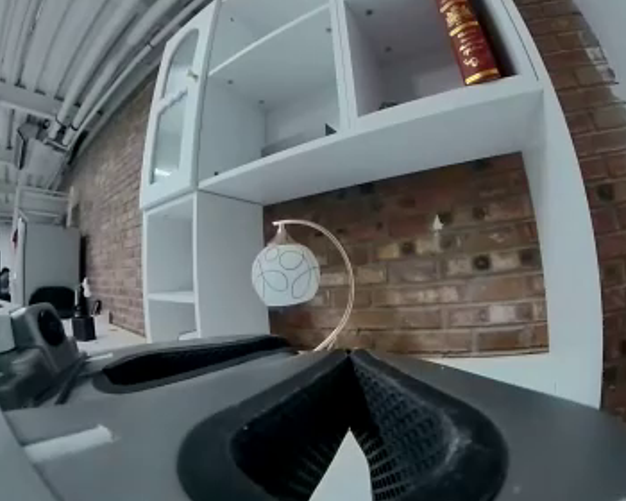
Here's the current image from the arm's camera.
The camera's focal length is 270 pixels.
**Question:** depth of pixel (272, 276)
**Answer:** 48.9 centimetres

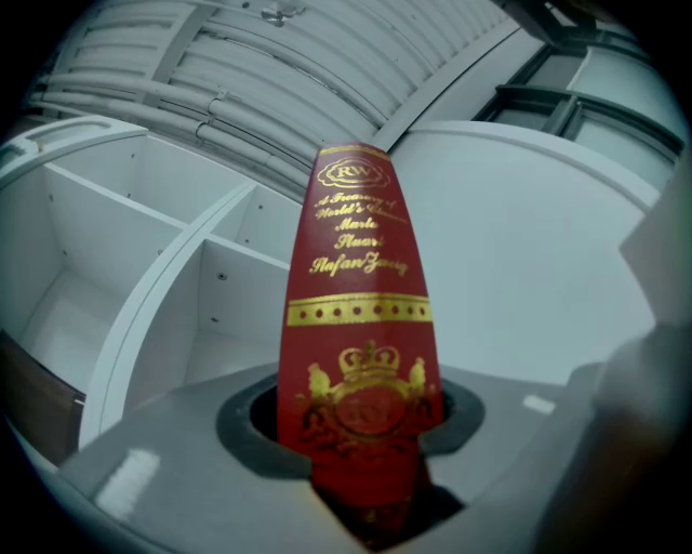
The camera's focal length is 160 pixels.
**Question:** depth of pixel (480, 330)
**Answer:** 37.1 centimetres

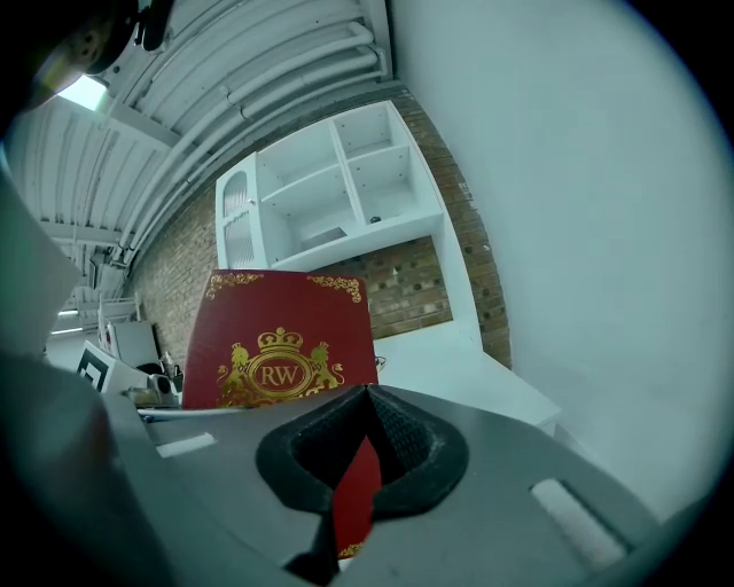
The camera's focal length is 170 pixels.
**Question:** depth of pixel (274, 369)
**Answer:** 12.5 centimetres

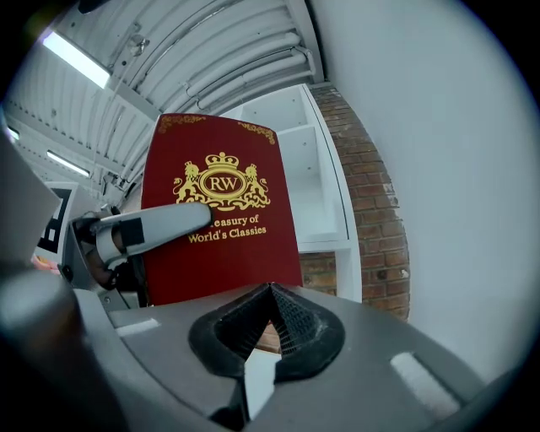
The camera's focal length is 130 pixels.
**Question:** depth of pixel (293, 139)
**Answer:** 34.2 centimetres

